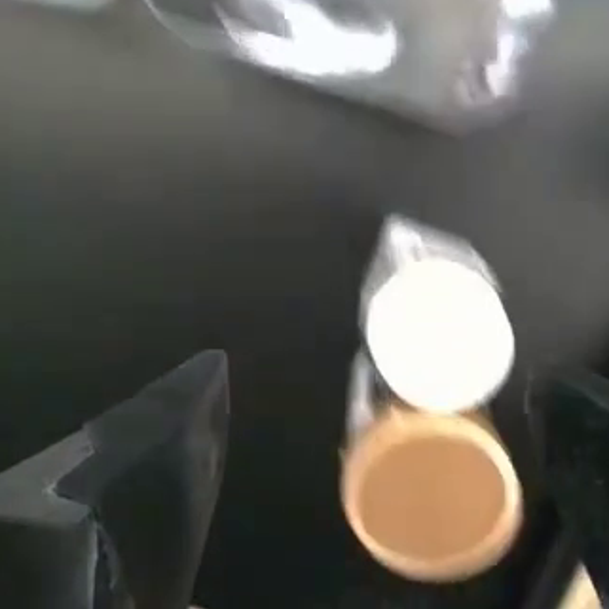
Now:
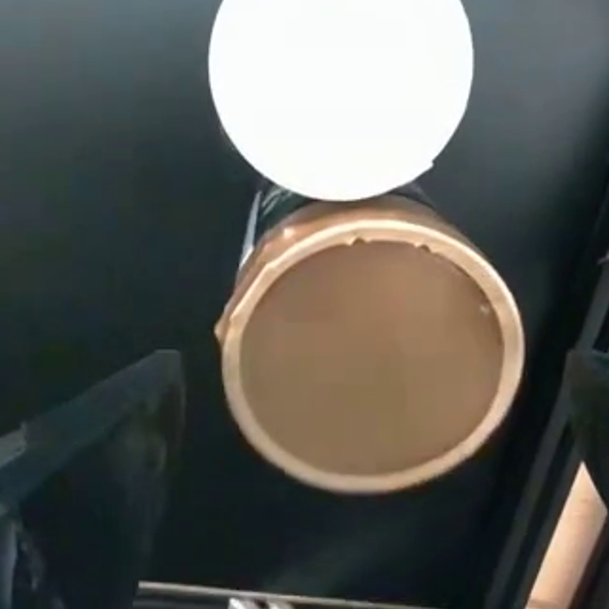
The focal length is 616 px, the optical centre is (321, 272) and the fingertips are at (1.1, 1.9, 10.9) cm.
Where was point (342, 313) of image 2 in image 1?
[423, 474]
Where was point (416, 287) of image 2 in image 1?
[467, 467]
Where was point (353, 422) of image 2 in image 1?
[419, 533]
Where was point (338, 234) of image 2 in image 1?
[428, 432]
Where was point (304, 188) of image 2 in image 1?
[412, 403]
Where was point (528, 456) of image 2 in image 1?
[538, 572]
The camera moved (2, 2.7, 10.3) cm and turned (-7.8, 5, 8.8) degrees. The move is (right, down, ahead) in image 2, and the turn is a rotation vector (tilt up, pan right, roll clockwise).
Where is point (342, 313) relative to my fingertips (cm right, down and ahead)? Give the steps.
Same point in image 1: (423, 474)
Lens distortion: small
Corrected for the turn = (423, 474) rotated by (7.8, -5, -8.8) degrees = (388, 370)
Parallax in y = 370 - 313 = 57 px
Pixels from centre = 370 - 272 = 98 px
Depth = (focal length * move down - pixels from centre * move ahead) / parallax = (616 * 2.7 - 98 * 10.3) / 57 = (1663.2 - 1009.4) / 57 = 653.8 / 57 = 11.5 cm
Right of the camera = (x - centre x) * depth / focal length = (342 - 321) * 11.5 / 616 = 0.4 cm
Down from the camera = (y - centre y) * depth / focal length = (313 - 272) * 11.5 / 616 = 0.8 cm
Offset = (right, down, depth) - fingertips = (0.4, 0.8, 11.5) - (1.1, 1.9, 10.9) = (-0.7, -1.1, 0.6) cm
Would the fingertips close on that exact spot? maybe
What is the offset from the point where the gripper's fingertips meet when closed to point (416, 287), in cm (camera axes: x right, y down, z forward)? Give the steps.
Same point in image 1: (467, 467)
Lens distortion: small
Corrected for the turn = (467, 467) rotated by (7.8, -5, -8.8) degrees = (428, 357)
Parallax in y = 357 - 287 = 70 px
Pixels from centre = 357 - 272 = 85 px
Depth = (focal length * move down - pixels from centre * move ahead) / parallax = (616 * 2.7 - 85 * 10.3) / 70 = (1663.2 - 875.5) / 70 = 787.7 / 70 = 11.3 cm
Right of the camera = (x - centre x) * depth / focal length = (416 - 321) * 11.3 / 616 = 1.7 cm
Down from the camera = (y - centre y) * depth / focal length = (287 - 272) * 11.3 / 616 = 0.3 cm
Offset = (right, down, depth) - fingertips = (1.7, 0.3, 11.3) - (1.1, 1.9, 10.9) = (0.6, -1.6, 0.4) cm
Would the fingertips close on that exact spot? maybe
